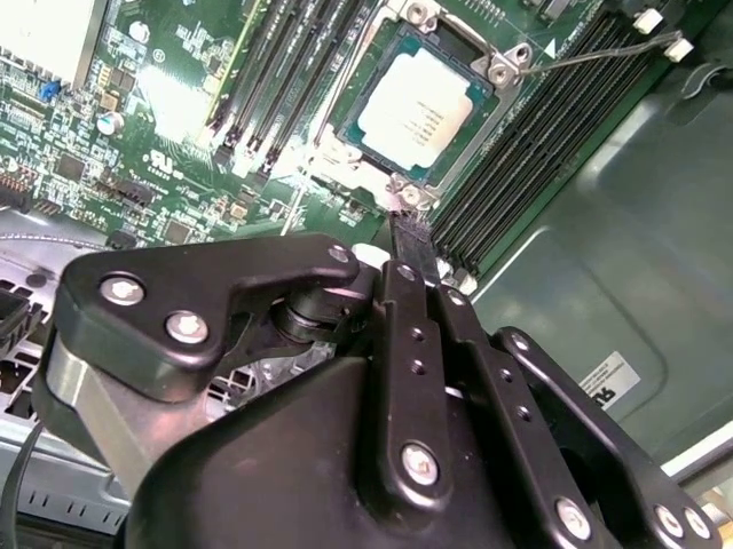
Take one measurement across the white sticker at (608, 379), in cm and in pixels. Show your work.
Real size ~ 1.4 cm
Edges: (598, 367), (622, 395)
Size in the image = sqrt((622 - 598)**2 + (395 - 367)**2) = 37 px
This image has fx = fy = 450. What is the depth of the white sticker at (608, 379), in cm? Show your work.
Distance = focal length * real size / size in the image = 450 * 1.4 / 37 = 17.0 cm
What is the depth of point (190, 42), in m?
0.198
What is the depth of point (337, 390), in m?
0.080
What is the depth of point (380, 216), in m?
0.247
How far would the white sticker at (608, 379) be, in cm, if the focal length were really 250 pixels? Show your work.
Distance = focal length * real size / size in the image = 250 * 1.4 / 37 = 9.5 cm
